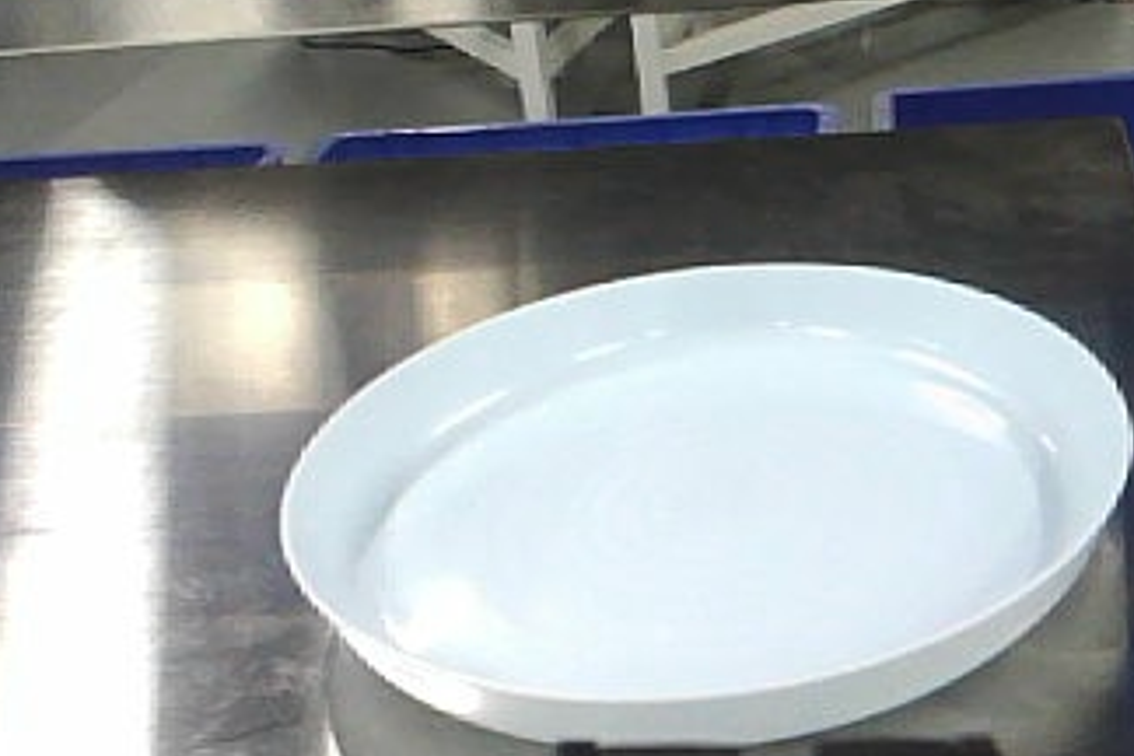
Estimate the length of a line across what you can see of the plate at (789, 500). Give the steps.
Physical span ≈ 17.8 cm
Opposite edges: (281, 524), (1120, 486)
Span in the image = sqrt((1120 - 281)^2 + (524 - 486)^2) = 840 px
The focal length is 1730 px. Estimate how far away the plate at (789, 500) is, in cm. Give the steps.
Depth = focal length * physical span / span in the image = 1730 * 17.8 / 840 = 36.7 cm
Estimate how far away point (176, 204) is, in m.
0.610
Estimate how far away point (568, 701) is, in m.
0.314
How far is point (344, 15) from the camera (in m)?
0.614
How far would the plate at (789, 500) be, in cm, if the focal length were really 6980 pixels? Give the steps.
Depth = focal length * physical span / span in the image = 6980 * 17.8 / 840 = 147.9 cm
